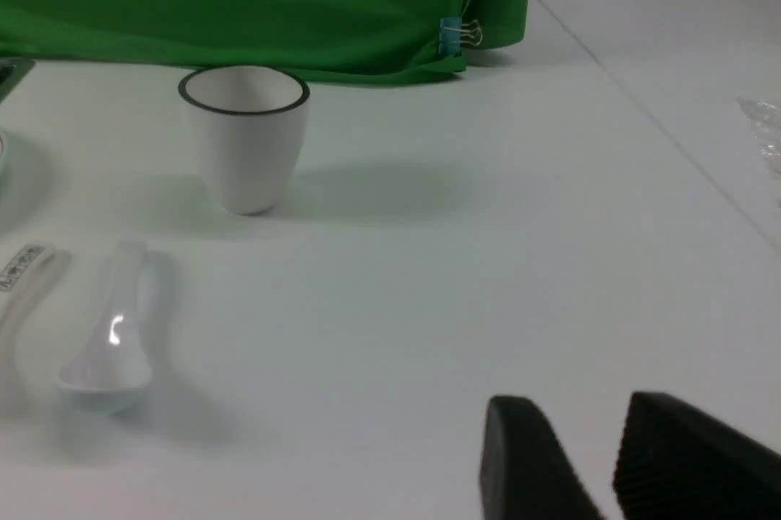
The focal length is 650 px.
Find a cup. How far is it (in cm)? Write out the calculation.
Location: (246, 163)
Edges: (244, 66), (244, 214)
Size in the image = 214 - 66 = 148 px
Real size: about 9.4 cm
Depth = focal length * real size / size in the image = 650 * 9.4 / 148 = 41.3 cm
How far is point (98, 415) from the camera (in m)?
0.29
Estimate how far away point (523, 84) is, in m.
0.65
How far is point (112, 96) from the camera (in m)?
0.56
